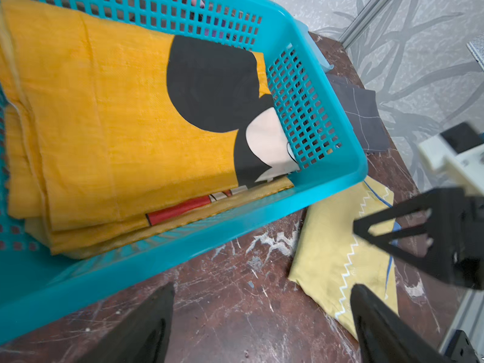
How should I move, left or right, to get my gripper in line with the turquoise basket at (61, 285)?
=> left
